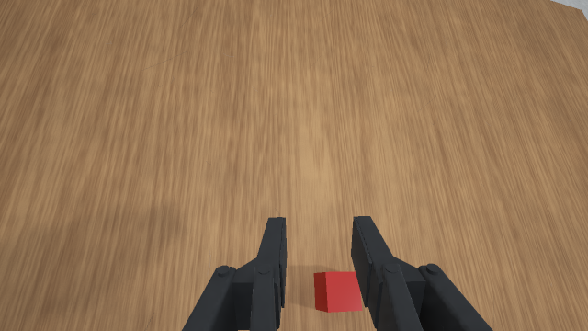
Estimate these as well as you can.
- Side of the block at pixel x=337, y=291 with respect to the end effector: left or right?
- It's right for the block at pixel x=337, y=291.
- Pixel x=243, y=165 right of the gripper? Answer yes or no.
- No.
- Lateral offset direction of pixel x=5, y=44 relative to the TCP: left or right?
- It's left for pixel x=5, y=44.
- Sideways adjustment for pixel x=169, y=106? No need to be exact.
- Estimate: 14 cm to the left.
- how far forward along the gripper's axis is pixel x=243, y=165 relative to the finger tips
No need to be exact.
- 13 cm.
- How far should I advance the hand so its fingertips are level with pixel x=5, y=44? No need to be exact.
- 15 cm.
